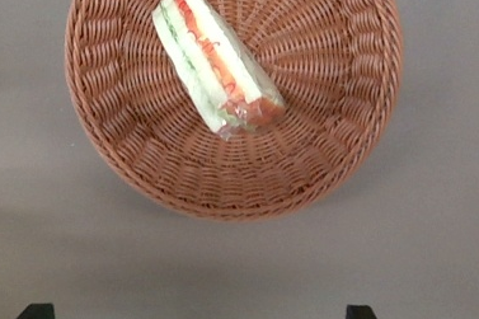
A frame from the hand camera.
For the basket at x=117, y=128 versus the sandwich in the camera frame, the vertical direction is down.
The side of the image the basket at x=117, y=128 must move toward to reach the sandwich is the right.
